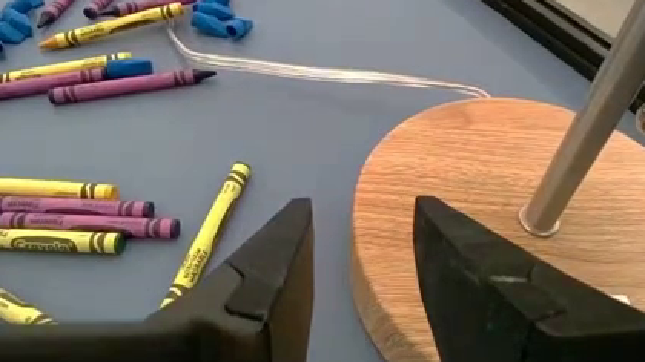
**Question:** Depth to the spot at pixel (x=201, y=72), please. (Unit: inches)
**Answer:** 11.1 in

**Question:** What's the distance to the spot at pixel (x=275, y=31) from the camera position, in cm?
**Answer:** 31.7 cm

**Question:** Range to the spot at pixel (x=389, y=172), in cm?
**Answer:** 20.3 cm

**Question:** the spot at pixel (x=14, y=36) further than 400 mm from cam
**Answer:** nope

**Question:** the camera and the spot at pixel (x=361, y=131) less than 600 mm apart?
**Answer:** yep

